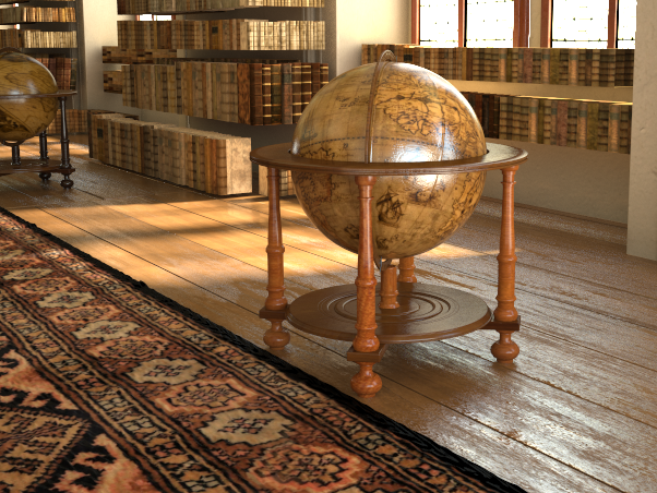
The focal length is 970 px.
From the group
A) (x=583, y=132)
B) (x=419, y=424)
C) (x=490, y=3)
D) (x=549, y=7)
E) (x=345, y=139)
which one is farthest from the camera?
(x=490, y=3)

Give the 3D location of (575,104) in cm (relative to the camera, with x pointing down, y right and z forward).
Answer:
(-110, 191, 733)

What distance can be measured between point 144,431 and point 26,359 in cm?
113

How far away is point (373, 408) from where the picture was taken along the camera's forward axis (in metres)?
3.98

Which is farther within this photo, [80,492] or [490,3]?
[490,3]

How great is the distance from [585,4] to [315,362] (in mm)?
4786

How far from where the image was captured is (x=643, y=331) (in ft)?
16.2

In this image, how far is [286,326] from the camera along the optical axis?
514 cm

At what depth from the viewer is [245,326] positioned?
515cm

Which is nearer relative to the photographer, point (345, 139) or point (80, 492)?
point (80, 492)

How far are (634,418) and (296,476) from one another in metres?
1.41

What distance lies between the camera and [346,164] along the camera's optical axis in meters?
3.95

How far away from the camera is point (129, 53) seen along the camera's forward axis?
15.2 metres

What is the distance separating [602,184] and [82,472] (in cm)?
576

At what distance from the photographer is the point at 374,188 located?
4047mm

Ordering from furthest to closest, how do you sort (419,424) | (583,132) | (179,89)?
1. (179,89)
2. (583,132)
3. (419,424)

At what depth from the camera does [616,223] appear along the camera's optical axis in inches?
311

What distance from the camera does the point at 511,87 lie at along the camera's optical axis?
8.85 metres

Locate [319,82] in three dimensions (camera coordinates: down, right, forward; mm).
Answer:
(-1628, -91, 9542)

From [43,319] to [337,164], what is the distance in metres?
2.15

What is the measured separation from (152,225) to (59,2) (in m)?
10.2

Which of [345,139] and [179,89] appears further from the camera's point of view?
[179,89]

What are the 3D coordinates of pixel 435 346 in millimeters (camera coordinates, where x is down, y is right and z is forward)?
(490, 530, 4766)
